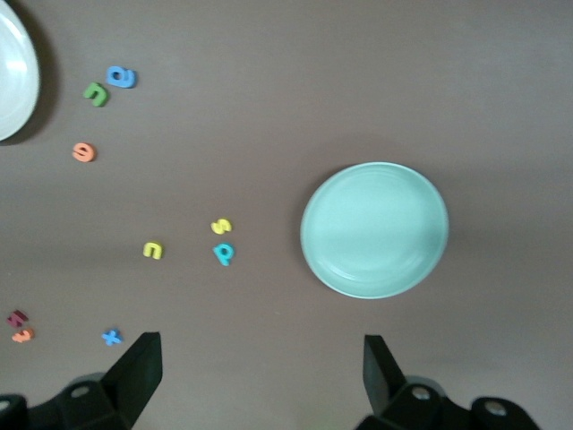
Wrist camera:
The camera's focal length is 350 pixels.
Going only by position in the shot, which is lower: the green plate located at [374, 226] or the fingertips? The fingertips
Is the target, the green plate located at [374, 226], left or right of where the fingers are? right
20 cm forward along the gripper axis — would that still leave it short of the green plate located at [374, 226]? Yes
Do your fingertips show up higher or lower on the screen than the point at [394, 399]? Higher
